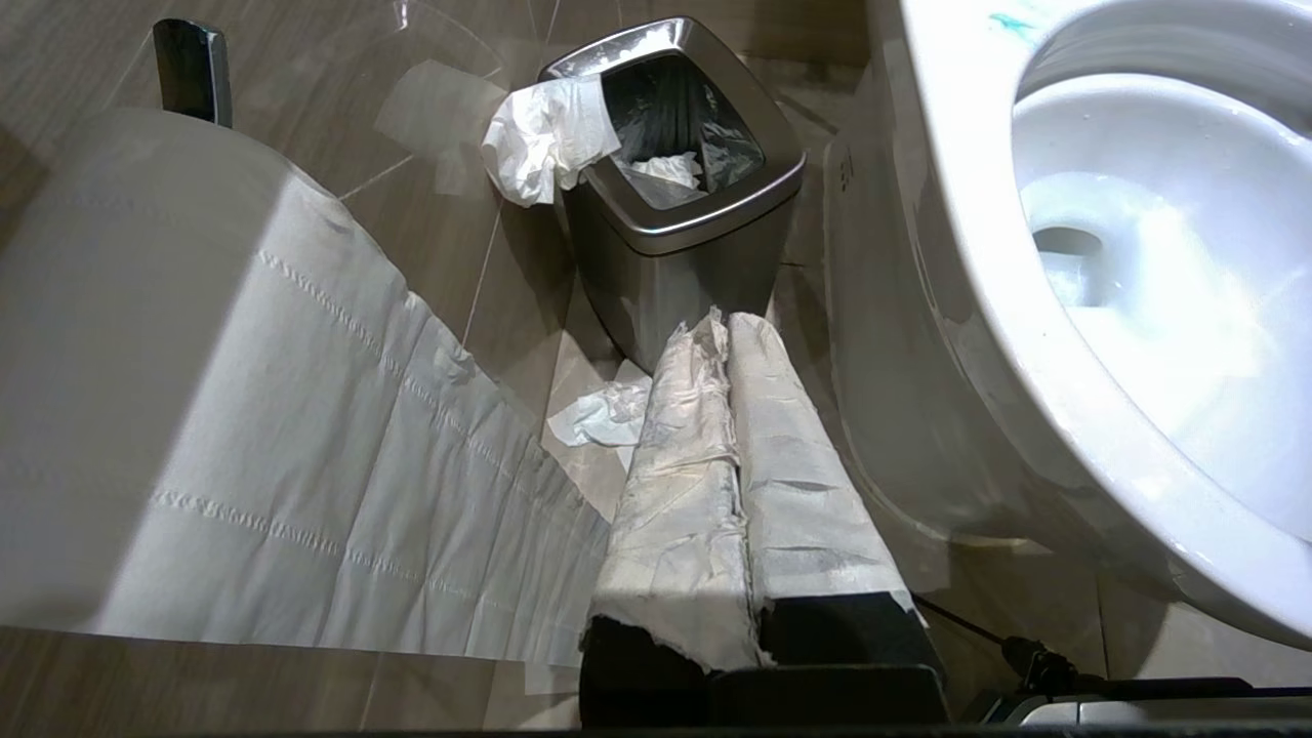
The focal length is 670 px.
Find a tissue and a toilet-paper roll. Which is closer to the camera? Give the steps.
Tissue: at (548, 136), depth: about 53.6 cm
Toilet-paper roll: at (284, 485), depth: about 14.8 cm
Compare the depths: 14.8 < 53.6
Closer: toilet-paper roll
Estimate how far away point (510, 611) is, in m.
0.315
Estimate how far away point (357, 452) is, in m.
0.176
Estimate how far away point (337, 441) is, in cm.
16.6
